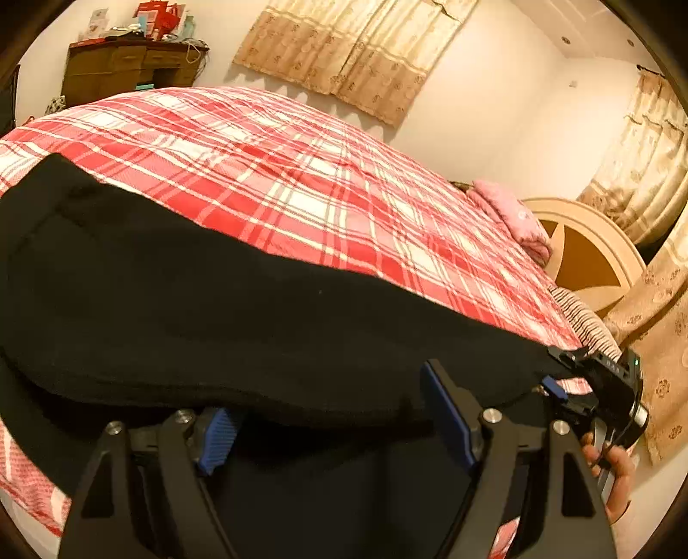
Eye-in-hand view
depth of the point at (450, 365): 17 centimetres
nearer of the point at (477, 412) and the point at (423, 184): the point at (477, 412)
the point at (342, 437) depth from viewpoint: 12 centimetres
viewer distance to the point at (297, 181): 31 centimetres
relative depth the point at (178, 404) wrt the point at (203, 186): -13 centimetres
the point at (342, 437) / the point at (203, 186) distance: 23 centimetres
